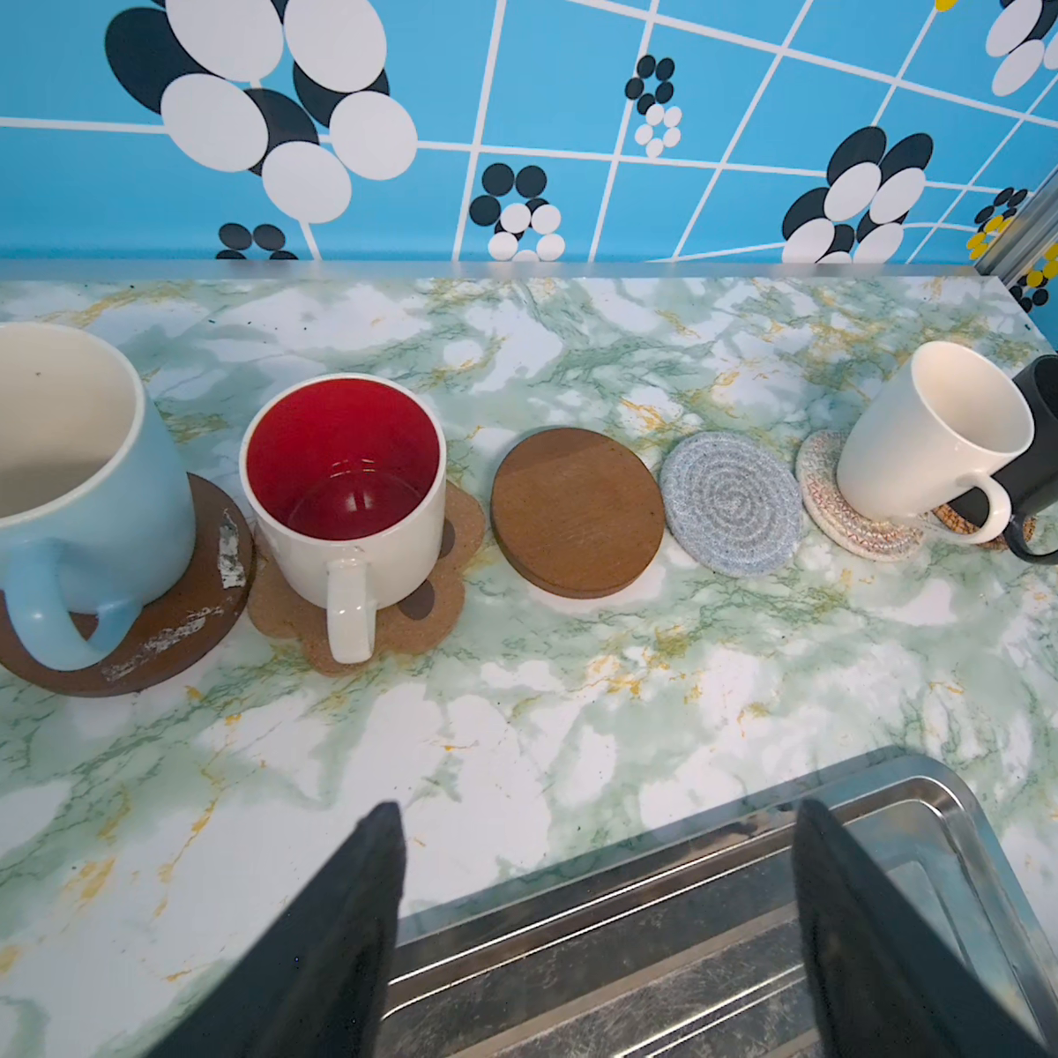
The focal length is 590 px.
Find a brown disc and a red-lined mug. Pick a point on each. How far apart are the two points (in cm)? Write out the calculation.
Brown disc: at (573, 501), depth ≈ 37.3 cm
Red-lined mug: at (344, 446), depth ≈ 31.5 cm
Offset in the image plane ≈ 12.4 cm
Depth offset = 37.3 − 31.5 = 5.8 cm
Straight-line distance = √(offset in the image plane² + depth offset²) = √(12.4² + 5.8²) = 13.7 cm
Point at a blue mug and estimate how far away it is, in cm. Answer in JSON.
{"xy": [3, 446], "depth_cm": 24.3}
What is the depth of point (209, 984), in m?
0.238
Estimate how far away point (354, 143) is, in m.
0.405
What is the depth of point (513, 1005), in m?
0.252
